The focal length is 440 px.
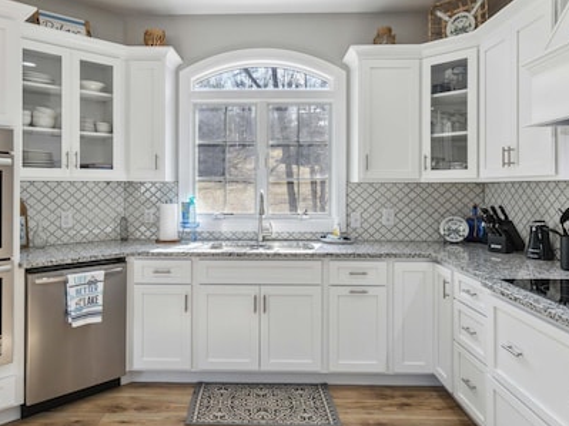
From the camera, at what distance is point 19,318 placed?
2.46m

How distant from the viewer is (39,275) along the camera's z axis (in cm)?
252

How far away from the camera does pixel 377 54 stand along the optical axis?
10.7 feet

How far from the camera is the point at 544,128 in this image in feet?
7.68

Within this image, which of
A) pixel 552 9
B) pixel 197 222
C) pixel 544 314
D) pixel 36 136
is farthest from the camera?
pixel 197 222

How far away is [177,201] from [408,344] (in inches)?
80.9

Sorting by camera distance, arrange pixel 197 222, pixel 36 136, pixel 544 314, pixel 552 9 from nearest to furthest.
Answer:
1. pixel 544 314
2. pixel 552 9
3. pixel 36 136
4. pixel 197 222

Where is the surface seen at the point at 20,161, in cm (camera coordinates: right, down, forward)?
(-157, -30, 253)

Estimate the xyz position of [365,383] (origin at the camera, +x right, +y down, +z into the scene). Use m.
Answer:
(0.55, 1.18, 3.08)

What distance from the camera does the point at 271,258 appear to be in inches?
117

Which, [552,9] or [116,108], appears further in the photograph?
[116,108]

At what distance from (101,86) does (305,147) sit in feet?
5.38

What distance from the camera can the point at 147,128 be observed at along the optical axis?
3254 millimetres

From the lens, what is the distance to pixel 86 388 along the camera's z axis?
2.77 meters

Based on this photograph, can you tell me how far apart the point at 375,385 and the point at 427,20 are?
9.24ft

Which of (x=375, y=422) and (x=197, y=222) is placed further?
(x=197, y=222)

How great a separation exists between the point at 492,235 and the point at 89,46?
3.06 metres

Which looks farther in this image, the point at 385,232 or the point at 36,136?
the point at 385,232

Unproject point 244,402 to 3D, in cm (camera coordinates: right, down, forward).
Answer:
(-26, 120, 278)

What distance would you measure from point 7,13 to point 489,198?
350 cm

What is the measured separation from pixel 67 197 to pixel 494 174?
2.95 metres

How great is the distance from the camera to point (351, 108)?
141 inches

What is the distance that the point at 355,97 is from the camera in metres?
3.37
